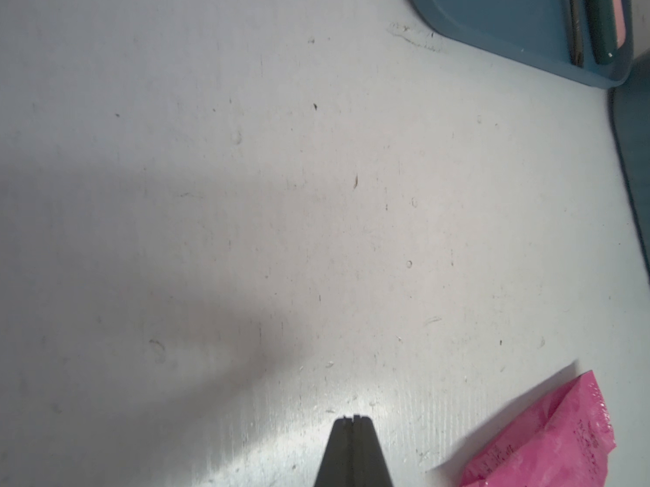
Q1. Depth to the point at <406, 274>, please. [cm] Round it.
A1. 15 cm

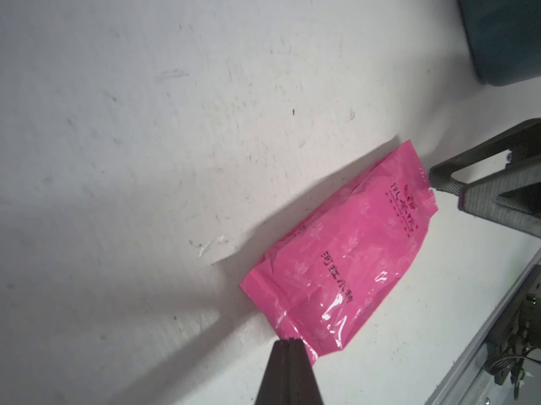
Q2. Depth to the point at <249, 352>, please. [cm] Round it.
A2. 11 cm

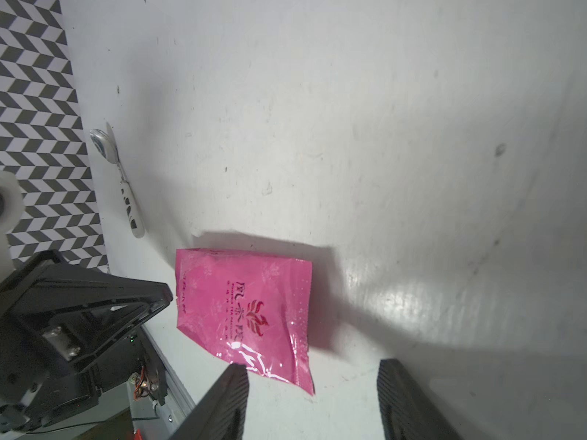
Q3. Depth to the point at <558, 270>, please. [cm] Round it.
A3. 6 cm

